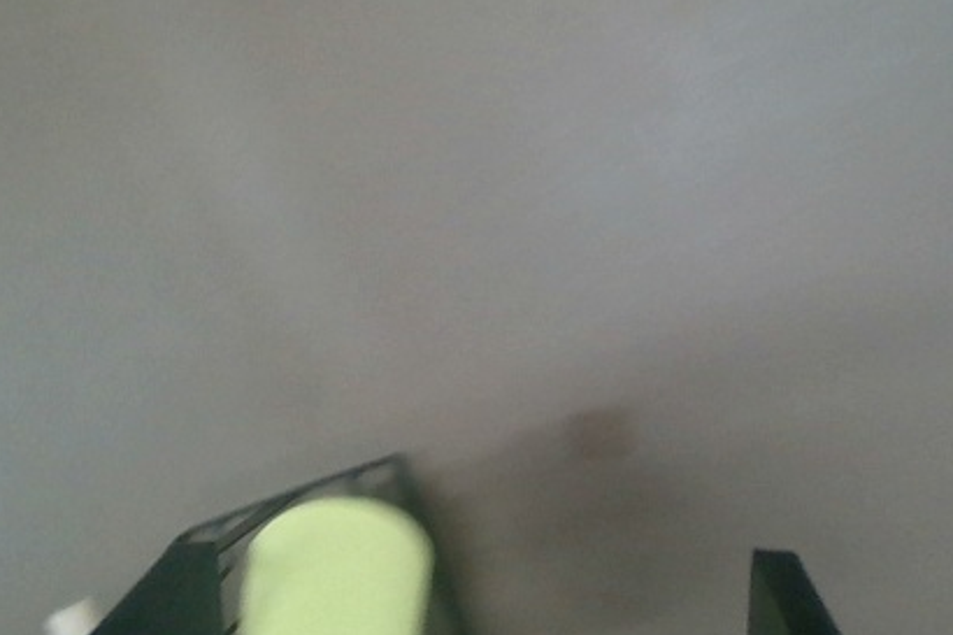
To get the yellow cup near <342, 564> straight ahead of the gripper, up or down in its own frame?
down
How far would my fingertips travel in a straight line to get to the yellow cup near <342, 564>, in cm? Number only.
19.7
